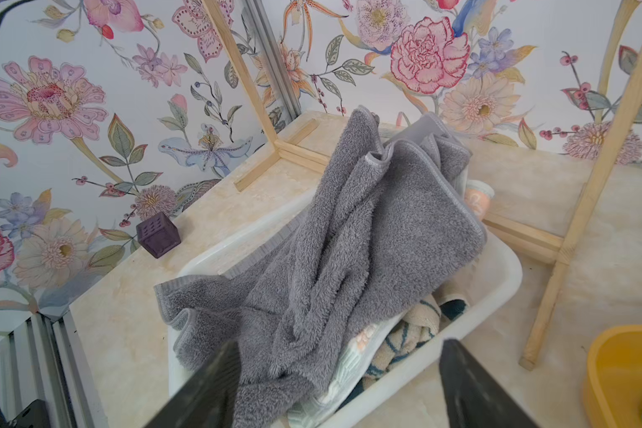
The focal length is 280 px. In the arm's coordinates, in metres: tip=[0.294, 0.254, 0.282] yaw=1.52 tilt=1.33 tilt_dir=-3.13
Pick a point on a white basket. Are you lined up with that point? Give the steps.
White basket: at (508, 273)
Spot straight below the gripper: below the picture
Offset right in the picture ≈ 0.122 m
Offset up in the picture ≈ 0.121 m
Picture right, in the arm's axes = (cos(yaw), sin(yaw)) = (cos(1.52), sin(1.52)) = (0.051, 0.999)
Picture up, in the arm's axes = (-sin(yaw), cos(yaw)) = (-0.999, 0.051)
Move = offset right · picture right + offset up · picture up = 0.122 · (0.051, 0.999) + 0.121 · (-0.999, 0.051) = (-0.115, 0.128) m
Target = tip + move = (0.294, 0.254) + (-0.115, 0.128) = (0.179, 0.382) m
Length of the move = √((-0.115)² + 0.128²) = 0.172 m
Lined up (within 0.02 m)? 0.172 ≥ 0.02, so no
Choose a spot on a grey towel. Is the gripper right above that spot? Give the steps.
Grey towel: at (360, 243)
Spot straight below the gripper: below the picture
Offset right in the picture ≈ -0.010 m
Offset up in the picture ≈ 0.150 m
Picture right, in the arm's axes = (cos(yaw), sin(yaw)) = (cos(1.52), sin(1.52)) = (0.051, 0.999)
Picture up, in the arm's axes = (-sin(yaw), cos(yaw)) = (-0.999, 0.051)
Move = offset right · picture right + offset up · picture up = -0.010 · (0.051, 0.999) + 0.150 · (-0.999, 0.051) = (-0.150, -0.002) m
Target = tip + move = (0.294, 0.254) + (-0.150, -0.002) = (0.144, 0.252) m
Length of the move = √((-0.150)² + (-0.002)²) = 0.150 m
Lined up (within 0.02 m)? 0.150 ≥ 0.02, so no
